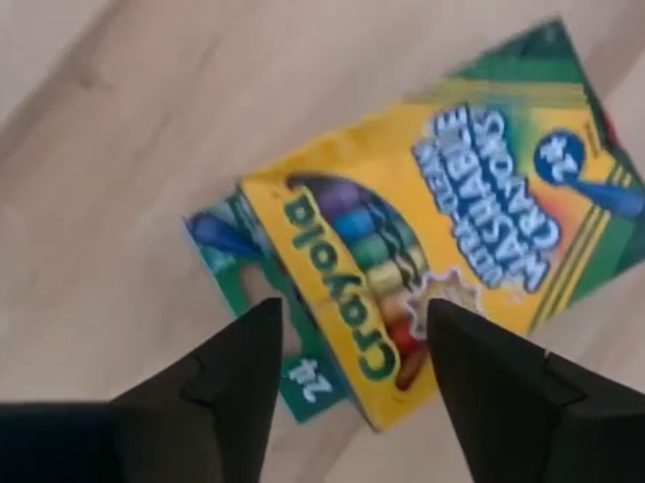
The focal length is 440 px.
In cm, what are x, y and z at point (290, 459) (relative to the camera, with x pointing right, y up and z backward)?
(-1.0, -6.6, -13.1)

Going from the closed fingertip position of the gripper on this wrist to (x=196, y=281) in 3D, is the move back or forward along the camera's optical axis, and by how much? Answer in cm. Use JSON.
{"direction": "forward", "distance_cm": 1.8}

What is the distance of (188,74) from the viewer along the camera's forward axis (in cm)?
12.8

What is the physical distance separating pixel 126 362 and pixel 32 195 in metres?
0.055

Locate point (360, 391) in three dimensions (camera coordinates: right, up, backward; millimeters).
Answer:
(9, -37, -107)

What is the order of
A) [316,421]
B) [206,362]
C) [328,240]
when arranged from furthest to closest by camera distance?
[316,421], [328,240], [206,362]

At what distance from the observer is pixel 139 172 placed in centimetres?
12.6

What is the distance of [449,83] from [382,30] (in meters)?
0.037

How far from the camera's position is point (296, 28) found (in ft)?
0.436

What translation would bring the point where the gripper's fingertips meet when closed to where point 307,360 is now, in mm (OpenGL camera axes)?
(-13, -14, -16)

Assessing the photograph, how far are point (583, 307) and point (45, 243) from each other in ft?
0.553

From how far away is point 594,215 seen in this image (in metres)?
0.116

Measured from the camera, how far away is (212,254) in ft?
0.416

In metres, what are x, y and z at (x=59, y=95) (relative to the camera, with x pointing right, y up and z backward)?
(-0.076, 0.042, -0.124)

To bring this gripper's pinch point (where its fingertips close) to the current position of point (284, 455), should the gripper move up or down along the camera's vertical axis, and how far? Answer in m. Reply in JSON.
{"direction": "down", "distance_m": 0.045}

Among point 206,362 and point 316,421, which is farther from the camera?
point 316,421

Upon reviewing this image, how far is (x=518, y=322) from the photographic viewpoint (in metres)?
0.112

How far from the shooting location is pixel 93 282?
124mm

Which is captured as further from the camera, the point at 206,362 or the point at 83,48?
the point at 83,48

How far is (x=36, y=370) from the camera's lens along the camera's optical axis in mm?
122

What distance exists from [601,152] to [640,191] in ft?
0.050

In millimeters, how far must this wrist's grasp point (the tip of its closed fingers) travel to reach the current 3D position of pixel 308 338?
21

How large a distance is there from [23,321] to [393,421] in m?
0.106

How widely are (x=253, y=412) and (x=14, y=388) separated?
8.7cm

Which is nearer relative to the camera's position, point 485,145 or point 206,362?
point 206,362

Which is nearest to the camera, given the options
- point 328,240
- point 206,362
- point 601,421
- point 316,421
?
point 601,421

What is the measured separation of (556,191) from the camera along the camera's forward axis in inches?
4.52
